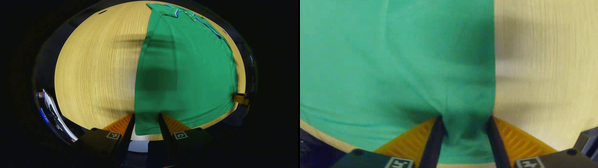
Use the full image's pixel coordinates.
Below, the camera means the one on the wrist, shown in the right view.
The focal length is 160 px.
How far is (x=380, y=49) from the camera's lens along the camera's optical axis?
5.14 inches

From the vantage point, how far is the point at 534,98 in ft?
0.432

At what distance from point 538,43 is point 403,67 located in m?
0.118

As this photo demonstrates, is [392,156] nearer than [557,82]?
Yes

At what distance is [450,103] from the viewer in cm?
13.8

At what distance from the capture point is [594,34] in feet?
0.354

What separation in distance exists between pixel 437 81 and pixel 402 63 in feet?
0.112

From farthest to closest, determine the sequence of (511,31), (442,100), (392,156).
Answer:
(442,100) → (511,31) → (392,156)

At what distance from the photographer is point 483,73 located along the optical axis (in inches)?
5.07

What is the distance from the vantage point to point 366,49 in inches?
5.19

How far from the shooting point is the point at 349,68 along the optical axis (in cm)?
13.8

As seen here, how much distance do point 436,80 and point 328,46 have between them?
0.127m

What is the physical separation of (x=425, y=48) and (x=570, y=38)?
0.134m

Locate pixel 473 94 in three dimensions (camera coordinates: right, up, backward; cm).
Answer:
(2.0, -1.0, -13.4)

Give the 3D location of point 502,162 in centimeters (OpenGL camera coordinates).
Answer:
(3.0, -5.7, -8.4)

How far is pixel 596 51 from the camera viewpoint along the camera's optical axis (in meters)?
0.113

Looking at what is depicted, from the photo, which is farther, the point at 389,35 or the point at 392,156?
the point at 389,35
